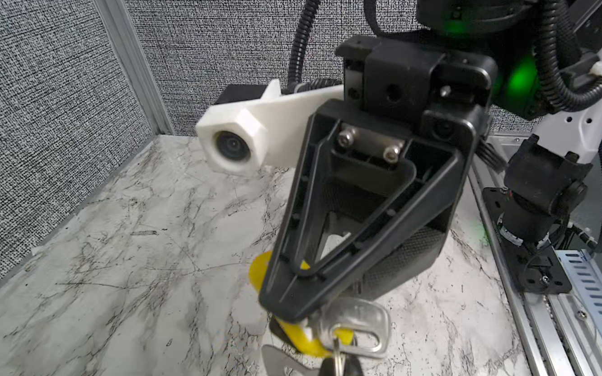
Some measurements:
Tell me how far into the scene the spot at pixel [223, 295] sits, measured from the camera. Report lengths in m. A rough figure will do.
0.42 m
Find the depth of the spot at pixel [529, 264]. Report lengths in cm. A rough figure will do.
37 cm
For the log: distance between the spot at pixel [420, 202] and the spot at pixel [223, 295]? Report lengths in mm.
378 mm
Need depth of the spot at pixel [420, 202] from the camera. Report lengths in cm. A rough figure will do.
10 cm
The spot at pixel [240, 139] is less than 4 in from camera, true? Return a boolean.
False
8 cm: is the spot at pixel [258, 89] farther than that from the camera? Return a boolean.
True
